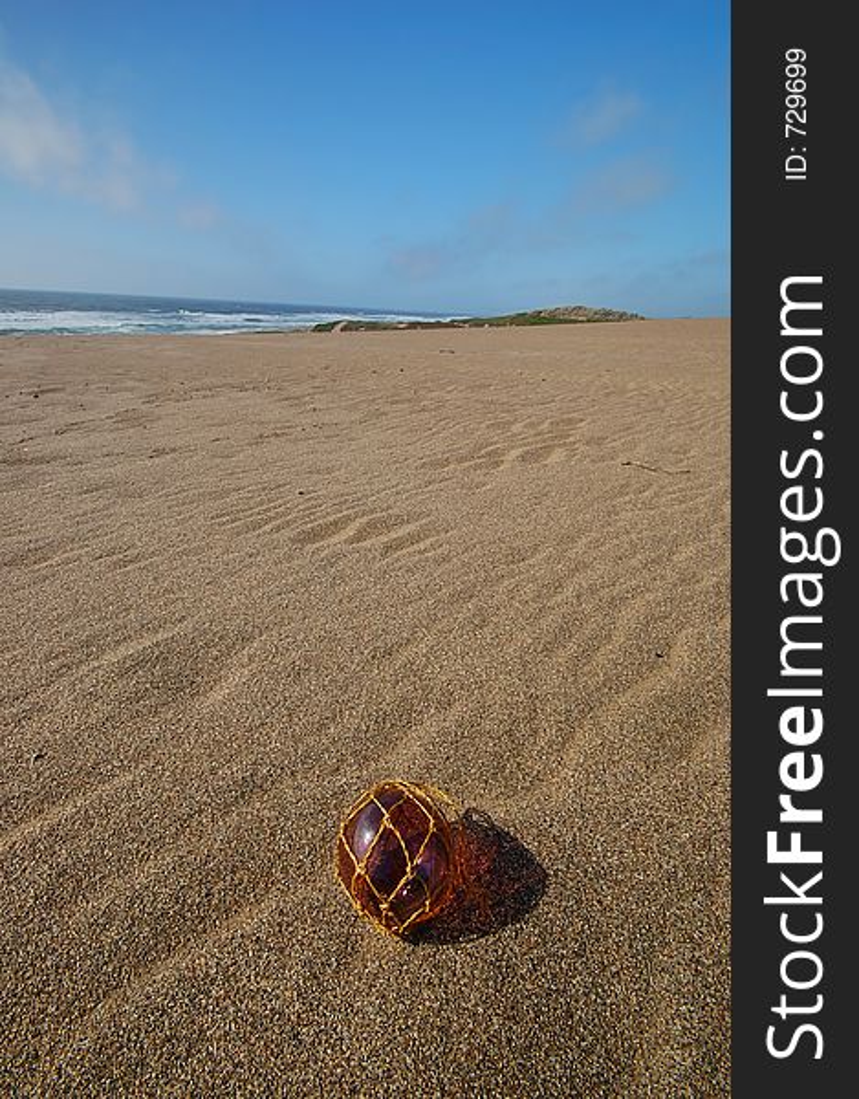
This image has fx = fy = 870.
Operator: Measure the width of the amber glass float from the image.
Robot: 10.0 cm
Operator: How far from the camera would you say the amber glass float is?
Robot: 55.5 cm
